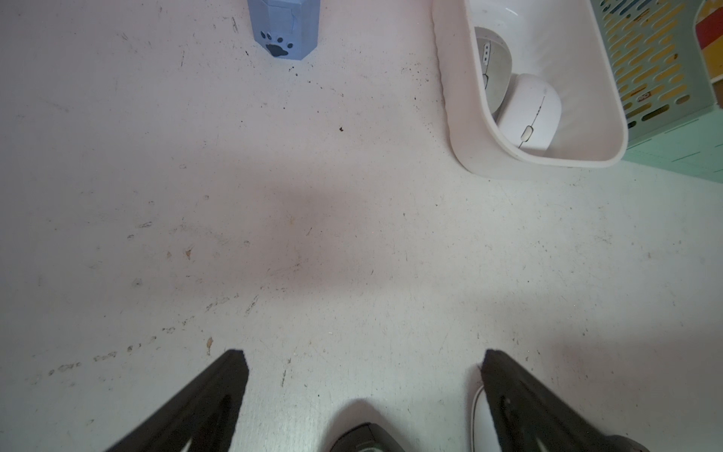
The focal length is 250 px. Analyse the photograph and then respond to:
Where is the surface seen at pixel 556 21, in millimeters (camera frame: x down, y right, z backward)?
(-223, 229, -298)

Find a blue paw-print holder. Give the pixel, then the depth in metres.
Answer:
[283, 35], 0.217 metres

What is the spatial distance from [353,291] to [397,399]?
0.086 meters

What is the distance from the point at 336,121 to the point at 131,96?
164 mm

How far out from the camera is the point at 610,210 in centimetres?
29.9

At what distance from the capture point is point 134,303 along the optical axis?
0.173 metres

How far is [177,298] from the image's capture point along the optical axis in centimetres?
17.9

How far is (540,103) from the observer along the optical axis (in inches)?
10.19

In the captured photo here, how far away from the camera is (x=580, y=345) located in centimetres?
25.0

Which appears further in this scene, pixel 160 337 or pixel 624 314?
pixel 624 314

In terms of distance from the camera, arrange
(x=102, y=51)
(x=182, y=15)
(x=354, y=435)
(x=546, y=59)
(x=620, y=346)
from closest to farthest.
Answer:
(x=354, y=435) → (x=102, y=51) → (x=182, y=15) → (x=620, y=346) → (x=546, y=59)

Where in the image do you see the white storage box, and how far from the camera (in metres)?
(469, 129), 0.225 metres

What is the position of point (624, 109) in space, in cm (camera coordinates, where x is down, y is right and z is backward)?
(-13.1, 32.4, -31.2)

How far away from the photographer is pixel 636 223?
0.305 metres

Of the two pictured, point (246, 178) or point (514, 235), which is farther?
point (514, 235)

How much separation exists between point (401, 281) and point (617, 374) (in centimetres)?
24.4

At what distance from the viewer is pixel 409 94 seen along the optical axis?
0.267 metres

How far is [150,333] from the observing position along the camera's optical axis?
171mm

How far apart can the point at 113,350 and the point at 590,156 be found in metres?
0.427
